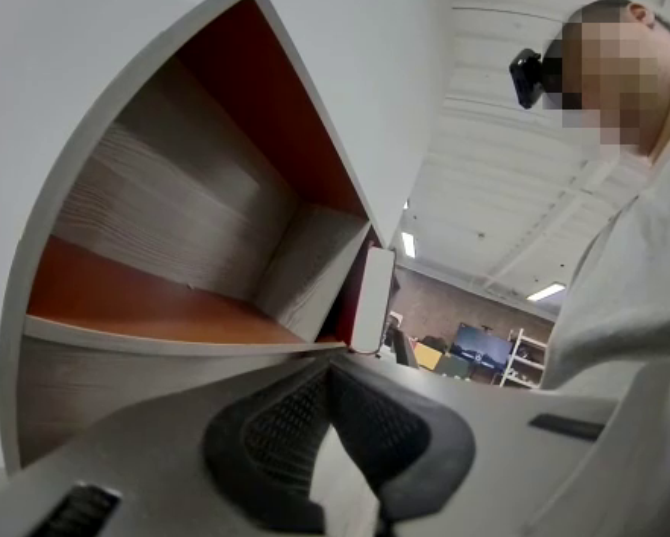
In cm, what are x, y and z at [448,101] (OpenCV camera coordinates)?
(93.7, -130.0, 145.3)

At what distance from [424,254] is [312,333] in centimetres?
531.5

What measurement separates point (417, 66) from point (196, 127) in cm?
81.5

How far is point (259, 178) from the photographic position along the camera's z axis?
290mm

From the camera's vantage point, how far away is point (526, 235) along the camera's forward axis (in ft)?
8.542

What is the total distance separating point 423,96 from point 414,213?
3013mm

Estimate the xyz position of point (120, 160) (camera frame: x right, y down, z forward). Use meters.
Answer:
(-0.187, -0.091, 0.137)

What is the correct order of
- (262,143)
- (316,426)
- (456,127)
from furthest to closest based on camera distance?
(456,127), (262,143), (316,426)

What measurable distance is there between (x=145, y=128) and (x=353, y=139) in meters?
0.404

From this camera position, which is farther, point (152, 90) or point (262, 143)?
point (262, 143)

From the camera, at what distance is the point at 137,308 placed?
13.5 cm

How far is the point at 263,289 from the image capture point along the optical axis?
1.204ft

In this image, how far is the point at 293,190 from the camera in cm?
36.0

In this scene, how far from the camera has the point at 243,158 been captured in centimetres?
25.5

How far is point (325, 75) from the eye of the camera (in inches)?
11.83

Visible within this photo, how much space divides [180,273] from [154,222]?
7.1 centimetres

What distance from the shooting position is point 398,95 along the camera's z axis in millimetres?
561

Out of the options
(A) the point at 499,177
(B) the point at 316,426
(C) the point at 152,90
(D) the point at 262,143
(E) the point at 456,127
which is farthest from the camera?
(A) the point at 499,177

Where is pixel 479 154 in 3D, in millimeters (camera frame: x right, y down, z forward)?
(1392, -1046, 1836)

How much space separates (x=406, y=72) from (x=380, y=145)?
28.2cm

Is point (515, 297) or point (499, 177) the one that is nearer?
point (499, 177)

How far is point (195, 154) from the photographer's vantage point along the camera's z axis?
0.198 meters
